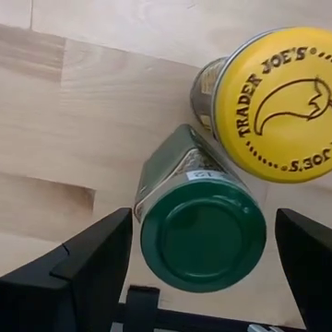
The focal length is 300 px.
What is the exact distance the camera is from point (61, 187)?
0.212 meters

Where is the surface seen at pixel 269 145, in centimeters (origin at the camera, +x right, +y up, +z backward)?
(3.2, 0.6, -9.2)

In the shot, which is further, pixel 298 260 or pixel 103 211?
pixel 103 211

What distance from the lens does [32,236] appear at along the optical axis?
0.729ft

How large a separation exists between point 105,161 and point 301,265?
150 millimetres

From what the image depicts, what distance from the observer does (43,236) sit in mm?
222

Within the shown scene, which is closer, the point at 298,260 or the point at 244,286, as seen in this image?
the point at 298,260

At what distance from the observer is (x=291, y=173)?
9.3 centimetres

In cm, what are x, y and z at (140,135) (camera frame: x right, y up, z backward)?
(-1.7, 2.1, -20.2)

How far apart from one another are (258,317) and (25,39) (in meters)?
0.266

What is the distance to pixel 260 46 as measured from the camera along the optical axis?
8.7 cm

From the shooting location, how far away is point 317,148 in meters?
0.091

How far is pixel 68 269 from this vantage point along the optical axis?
63 millimetres

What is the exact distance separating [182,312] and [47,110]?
0.606 feet

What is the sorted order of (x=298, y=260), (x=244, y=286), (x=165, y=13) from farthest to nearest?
(x=244, y=286) > (x=165, y=13) > (x=298, y=260)

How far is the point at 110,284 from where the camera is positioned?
0.076 meters

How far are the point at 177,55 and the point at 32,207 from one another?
14.6 cm

